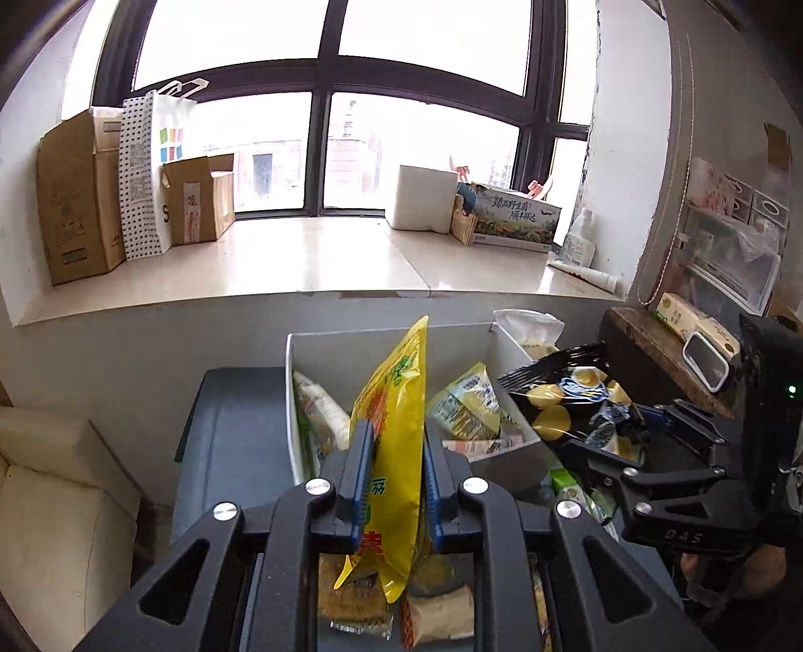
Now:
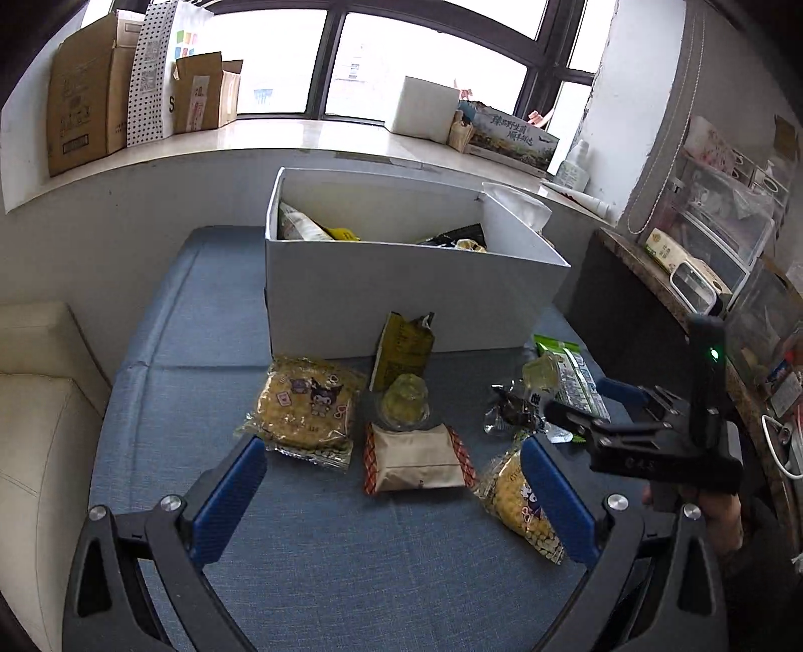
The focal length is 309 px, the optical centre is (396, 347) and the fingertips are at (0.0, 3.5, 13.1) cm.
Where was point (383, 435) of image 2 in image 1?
[416, 606]
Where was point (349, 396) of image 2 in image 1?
[386, 579]
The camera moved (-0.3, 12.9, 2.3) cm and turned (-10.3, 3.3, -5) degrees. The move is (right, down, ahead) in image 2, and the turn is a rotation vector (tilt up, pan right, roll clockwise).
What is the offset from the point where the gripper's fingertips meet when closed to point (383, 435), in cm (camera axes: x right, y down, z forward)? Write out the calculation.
Match in image 1: (416, 606)
Lens distortion: too large to triangulate
Depth by eye ≈ 22.1 cm
Right of the camera = (x − centre x) × depth ÷ focal length = (383 − 396) × 22.1 ÷ 309 = -0.9 cm
Down from the camera = (y − centre y) × depth ÷ focal length = (435 − 347) × 22.1 ÷ 309 = 6.3 cm
From the fingertips = (right, down, depth) − fingertips = (-0.9, 6.3, 22.1) − (0.0, 3.5, 13.1) = (-0.9, 2.8, 9.0) cm
Is that point where the fingertips would close? no
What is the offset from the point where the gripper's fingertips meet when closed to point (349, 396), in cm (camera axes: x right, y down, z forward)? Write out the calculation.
Match in image 1: (386, 579)
Lens distortion: too large to triangulate
Depth by eye ≈ 23.8 cm
Right of the camera = (x − centre x) × depth ÷ focal length = (349 − 396) × 23.8 ÷ 309 = -3.6 cm
Down from the camera = (y − centre y) × depth ÷ focal length = (396 − 347) × 23.8 ÷ 309 = 3.8 cm
From the fingertips = (right, down, depth) − fingertips = (-3.6, 3.8, 23.8) − (0.0, 3.5, 13.1) = (-3.6, 0.3, 10.7) cm
Is that point where the fingertips would close? no
